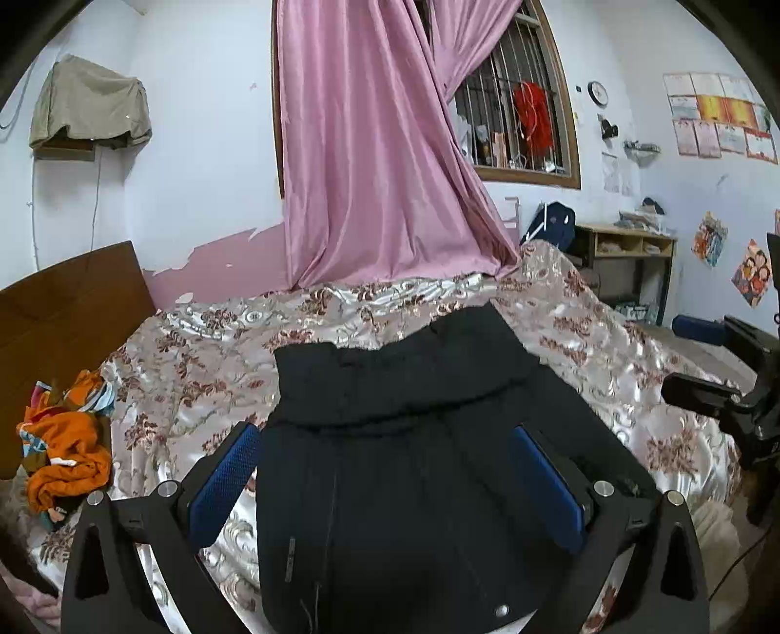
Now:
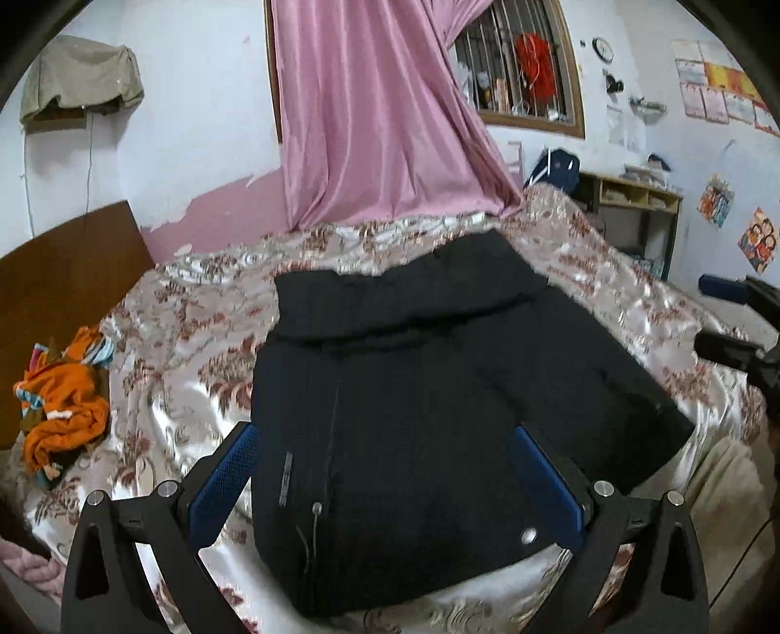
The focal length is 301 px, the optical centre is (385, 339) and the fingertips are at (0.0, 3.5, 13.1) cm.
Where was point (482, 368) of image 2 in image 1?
[472, 460]
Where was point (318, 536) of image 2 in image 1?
[319, 610]
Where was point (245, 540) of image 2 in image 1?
[255, 608]
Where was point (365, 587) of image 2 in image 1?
out of view
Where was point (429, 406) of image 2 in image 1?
[420, 496]
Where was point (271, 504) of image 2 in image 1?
[278, 581]
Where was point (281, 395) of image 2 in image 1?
[283, 478]
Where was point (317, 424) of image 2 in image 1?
[317, 510]
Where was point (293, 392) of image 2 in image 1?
[294, 478]
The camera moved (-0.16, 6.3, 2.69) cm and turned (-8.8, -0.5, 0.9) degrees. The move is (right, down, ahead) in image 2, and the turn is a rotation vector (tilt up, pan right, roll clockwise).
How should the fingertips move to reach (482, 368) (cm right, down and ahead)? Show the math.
Same point in image 1: (472, 460)
Lens distortion: too large to triangulate
Depth ≈ 36.8 cm
Right of the camera ≈ 12.3 cm
Down from the camera ≈ 3.7 cm
Offset = (right, down, depth) − fingertips = (12.3, 3.7, 36.8) − (0.0, 3.5, 13.1) = (12.3, 0.2, 23.7) cm
If I closed now, would that point be between the fingertips? no
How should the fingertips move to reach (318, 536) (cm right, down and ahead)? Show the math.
Same point in image 1: (319, 610)
Lens distortion: too large to triangulate
Depth ≈ 20.4 cm
Right of the camera ≈ -5.4 cm
Down from the camera ≈ 16.1 cm
Offset = (right, down, depth) − fingertips = (-5.4, 16.1, 20.4) − (0.0, 3.5, 13.1) = (-5.4, 12.6, 7.3) cm
If I closed now, would that point be between the fingertips? no
